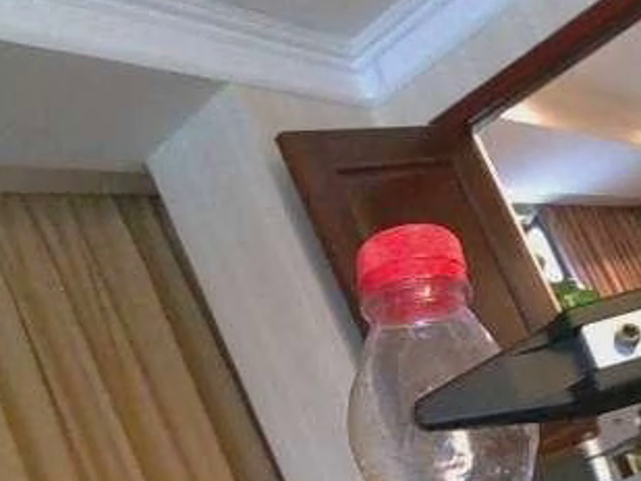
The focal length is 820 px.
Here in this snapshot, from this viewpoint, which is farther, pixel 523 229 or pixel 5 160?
pixel 523 229

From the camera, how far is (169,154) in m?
2.61

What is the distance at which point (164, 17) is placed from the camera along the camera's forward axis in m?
2.37

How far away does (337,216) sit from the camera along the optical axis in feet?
7.35

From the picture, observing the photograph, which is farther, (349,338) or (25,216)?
(25,216)

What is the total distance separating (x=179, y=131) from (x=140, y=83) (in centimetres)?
30.8

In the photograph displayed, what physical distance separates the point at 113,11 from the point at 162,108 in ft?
1.00

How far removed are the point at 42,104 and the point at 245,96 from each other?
553mm

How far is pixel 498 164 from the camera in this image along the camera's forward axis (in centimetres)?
282.5

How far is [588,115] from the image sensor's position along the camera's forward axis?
2.60m

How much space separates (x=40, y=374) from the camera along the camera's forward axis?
2515 mm

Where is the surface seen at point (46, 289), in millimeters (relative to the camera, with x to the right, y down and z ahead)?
(-849, 162, 2672)

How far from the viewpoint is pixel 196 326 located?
2958mm

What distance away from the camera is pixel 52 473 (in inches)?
92.92

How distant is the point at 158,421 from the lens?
2.70m

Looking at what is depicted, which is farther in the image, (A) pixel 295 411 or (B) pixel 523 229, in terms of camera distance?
(B) pixel 523 229

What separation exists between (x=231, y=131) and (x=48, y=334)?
848 millimetres

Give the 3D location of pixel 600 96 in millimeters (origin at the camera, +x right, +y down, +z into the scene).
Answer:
(883, -453, 2566)

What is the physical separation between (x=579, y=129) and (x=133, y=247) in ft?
5.19

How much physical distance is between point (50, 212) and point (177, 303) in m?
0.51

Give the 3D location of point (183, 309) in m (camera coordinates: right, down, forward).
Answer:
(-0.480, 0.255, 2.976)
